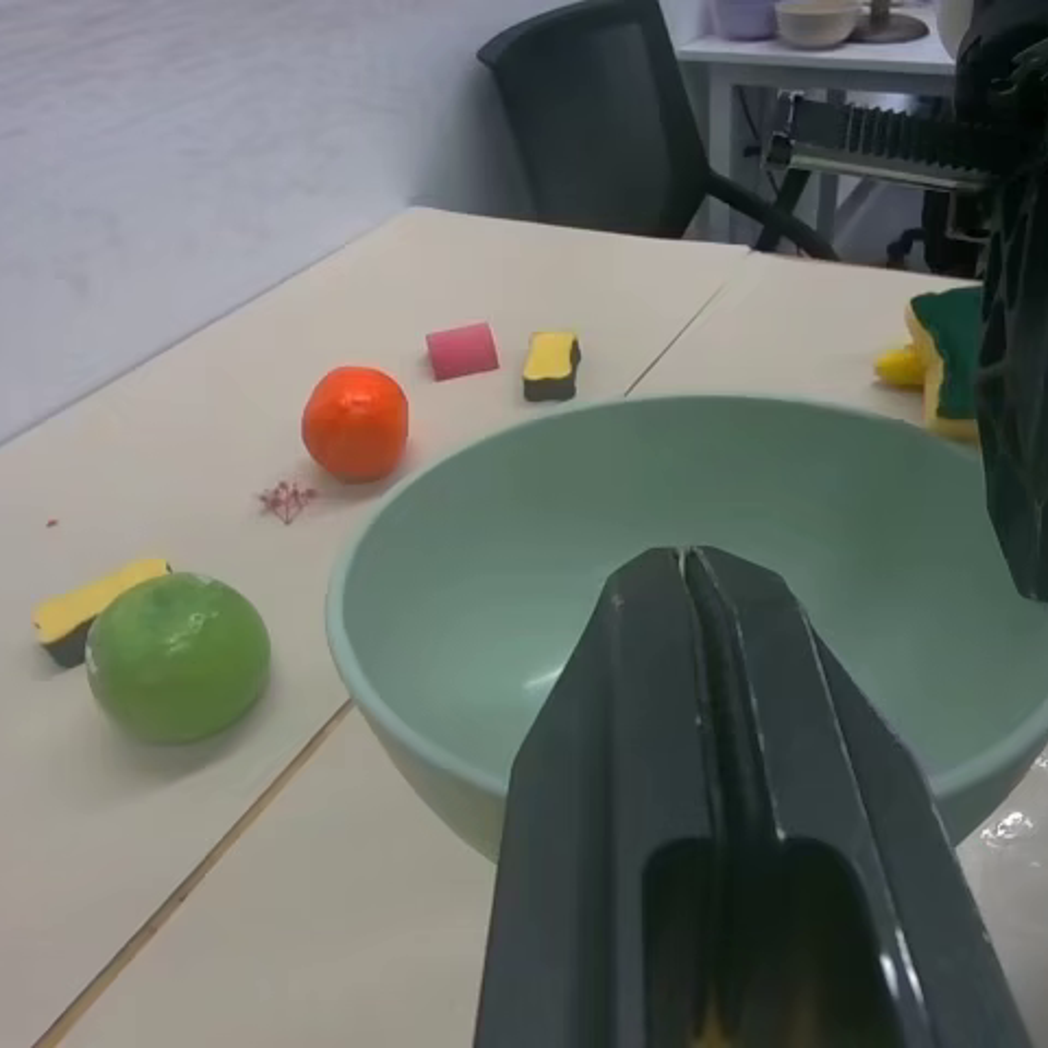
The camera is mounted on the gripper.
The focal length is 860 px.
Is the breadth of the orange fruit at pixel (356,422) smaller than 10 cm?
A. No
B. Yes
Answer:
B
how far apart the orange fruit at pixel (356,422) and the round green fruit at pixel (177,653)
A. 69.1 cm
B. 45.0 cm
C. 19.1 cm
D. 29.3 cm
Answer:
C
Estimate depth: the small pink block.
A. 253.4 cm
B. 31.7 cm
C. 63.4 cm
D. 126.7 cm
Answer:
C
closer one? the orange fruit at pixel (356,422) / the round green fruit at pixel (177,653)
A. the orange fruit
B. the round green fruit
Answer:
B
